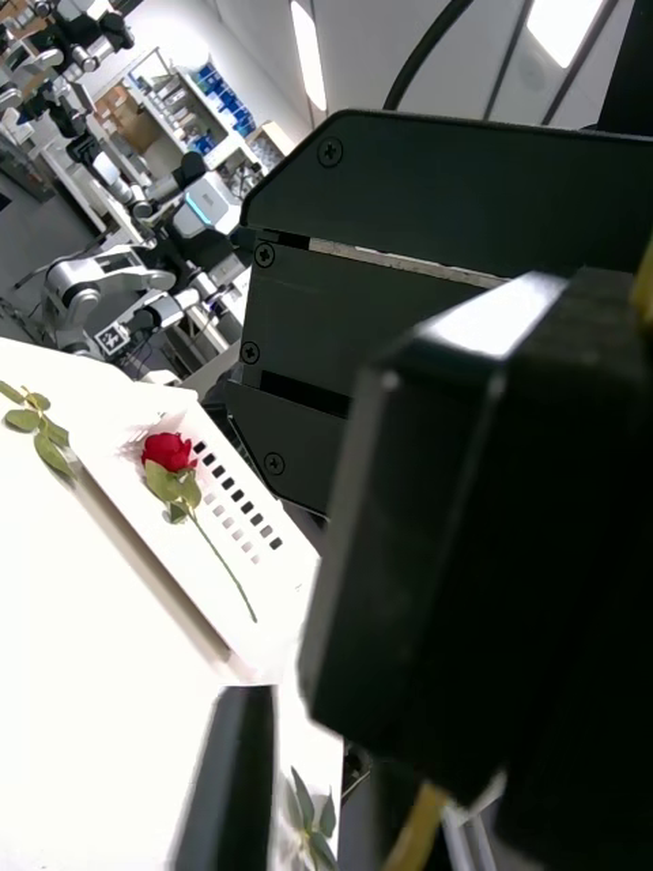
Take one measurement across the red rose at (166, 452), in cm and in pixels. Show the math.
Actual span ~ 6.6 cm
Edge pixels: (143, 452), (189, 452)
Span in pixels = 189 - 143 = 46 px
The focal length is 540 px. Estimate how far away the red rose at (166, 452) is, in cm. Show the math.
Distance from the camera = focal length * actual span / span in pixels = 540 * 6.6 / 46 = 77.5 cm
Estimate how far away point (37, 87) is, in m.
3.049
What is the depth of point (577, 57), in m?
2.341
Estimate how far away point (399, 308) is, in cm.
8.5
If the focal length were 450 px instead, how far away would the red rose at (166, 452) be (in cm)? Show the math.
Distance from the camera = focal length * actual span / span in pixels = 450 * 6.6 / 46 = 64.6 cm
